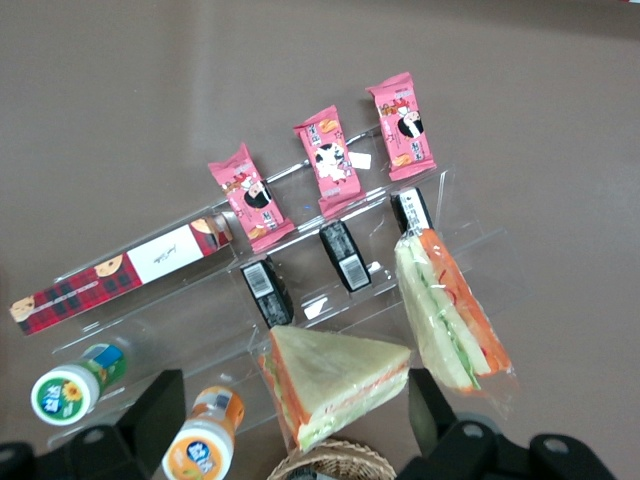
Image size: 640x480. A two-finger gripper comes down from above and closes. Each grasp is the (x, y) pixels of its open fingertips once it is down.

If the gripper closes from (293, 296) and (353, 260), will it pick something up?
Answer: No

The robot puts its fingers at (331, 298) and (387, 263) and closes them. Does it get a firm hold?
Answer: No

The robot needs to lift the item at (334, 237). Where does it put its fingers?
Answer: [[322, 266], [366, 246]]

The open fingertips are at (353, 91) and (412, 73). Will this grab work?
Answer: No

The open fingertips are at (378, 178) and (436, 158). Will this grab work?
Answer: No

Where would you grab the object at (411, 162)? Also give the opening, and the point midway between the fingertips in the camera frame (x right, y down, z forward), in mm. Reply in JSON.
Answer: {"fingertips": [[365, 142], [429, 122]], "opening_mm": 86, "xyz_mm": [93, -138, 491]}

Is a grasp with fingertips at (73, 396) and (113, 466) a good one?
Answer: No

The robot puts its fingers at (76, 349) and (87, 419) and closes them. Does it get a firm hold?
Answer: Yes

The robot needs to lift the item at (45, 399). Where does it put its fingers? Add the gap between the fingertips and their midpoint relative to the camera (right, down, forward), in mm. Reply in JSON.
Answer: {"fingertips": [[55, 356], [102, 414]], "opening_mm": 79, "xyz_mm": [-260, 154, 405]}

